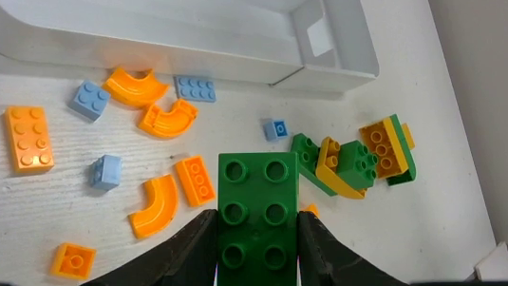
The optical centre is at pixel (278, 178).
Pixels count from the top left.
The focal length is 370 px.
- In millimetres, what is the displacement from the camera's optical center to the loose legos? Use the axes x right, y down, z forward.
= -74, -39, 245
